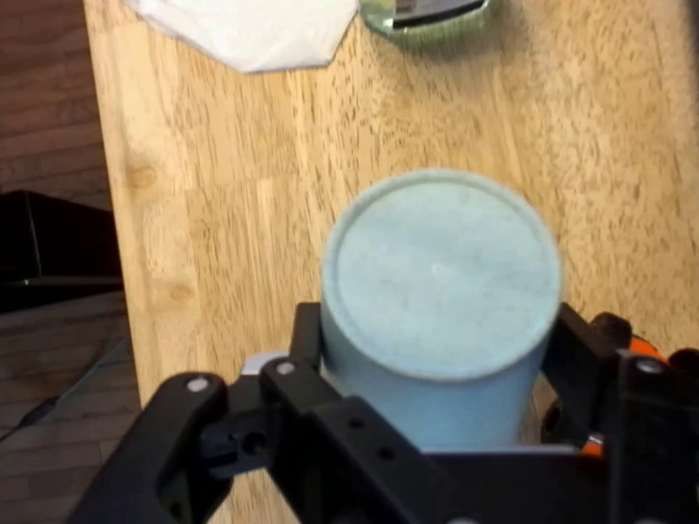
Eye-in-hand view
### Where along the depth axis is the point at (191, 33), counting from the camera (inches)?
It's 11.2 in away.

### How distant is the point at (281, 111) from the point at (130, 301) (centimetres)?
Roughly 13.1 cm in a straight line.

